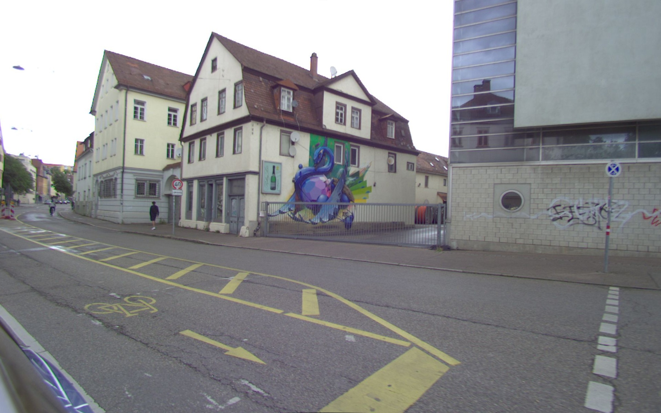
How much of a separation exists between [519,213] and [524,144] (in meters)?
2.77

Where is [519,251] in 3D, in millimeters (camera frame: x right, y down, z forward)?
(7893, 1838, 13974)

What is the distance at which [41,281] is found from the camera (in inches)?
308

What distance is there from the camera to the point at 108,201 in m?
30.8

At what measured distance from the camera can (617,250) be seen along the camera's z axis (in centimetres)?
1259

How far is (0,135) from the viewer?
57.9m

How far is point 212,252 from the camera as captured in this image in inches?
556

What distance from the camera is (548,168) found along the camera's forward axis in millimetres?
13608

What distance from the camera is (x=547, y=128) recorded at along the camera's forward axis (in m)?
13.7

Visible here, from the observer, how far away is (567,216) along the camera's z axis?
13.3 m

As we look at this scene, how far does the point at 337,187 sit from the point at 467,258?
40.7ft

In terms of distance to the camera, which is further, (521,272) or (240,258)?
(240,258)

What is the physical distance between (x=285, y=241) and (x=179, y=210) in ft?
53.5

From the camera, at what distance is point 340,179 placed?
24.0 meters

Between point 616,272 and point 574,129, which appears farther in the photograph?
point 574,129

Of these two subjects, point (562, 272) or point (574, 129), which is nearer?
point (562, 272)

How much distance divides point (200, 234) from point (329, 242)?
979 centimetres

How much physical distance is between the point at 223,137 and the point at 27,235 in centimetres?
1216

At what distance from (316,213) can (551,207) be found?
13.1 m

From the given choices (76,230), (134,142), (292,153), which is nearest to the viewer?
(292,153)

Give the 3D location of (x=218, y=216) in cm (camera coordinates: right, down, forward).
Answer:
(-706, 71, 2261)

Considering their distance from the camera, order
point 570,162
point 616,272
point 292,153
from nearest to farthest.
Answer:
point 616,272 → point 570,162 → point 292,153

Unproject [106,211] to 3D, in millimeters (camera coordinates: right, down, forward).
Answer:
(-19826, 502, 31188)
